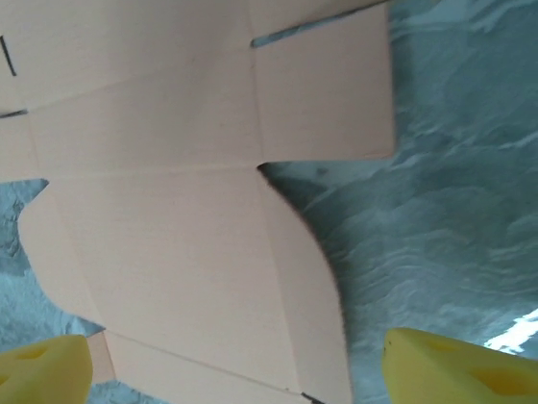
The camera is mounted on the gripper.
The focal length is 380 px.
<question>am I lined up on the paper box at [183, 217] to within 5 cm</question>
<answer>yep</answer>
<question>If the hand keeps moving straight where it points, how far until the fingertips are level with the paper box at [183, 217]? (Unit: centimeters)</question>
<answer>about 7.5 cm</answer>
